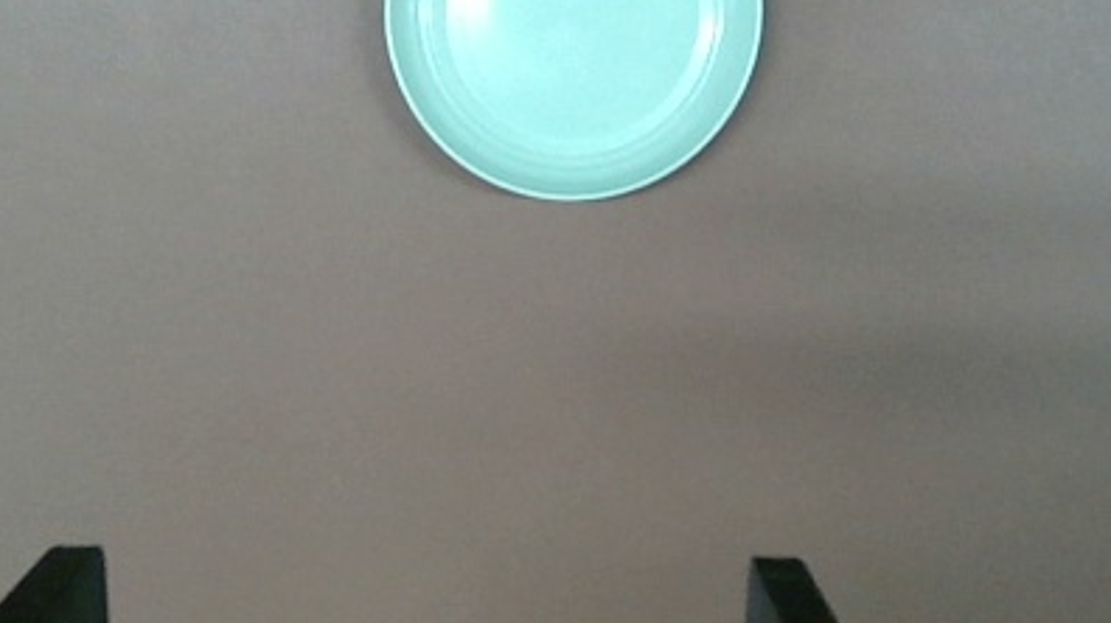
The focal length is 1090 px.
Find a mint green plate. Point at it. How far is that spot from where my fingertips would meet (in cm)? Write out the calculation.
Where the fingertips would meet: at (428, 611), depth ≈ 16.4 cm
Mint green plate: at (573, 7), depth ≈ 59.6 cm
Forward = object depth - fingertip depth = 59.6 - 16.4 = 43.2 cm
Right of the fingertips ≈ 5.2 cm
Down from the fingertips ≈ -16.8 cm
Distance = √(forward² + right² + down²) = √(43.2² + 5.2² + (-16.8)²) = 46.6 cm
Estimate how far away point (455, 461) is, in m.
0.632
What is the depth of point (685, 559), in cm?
63.6
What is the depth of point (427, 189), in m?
0.614
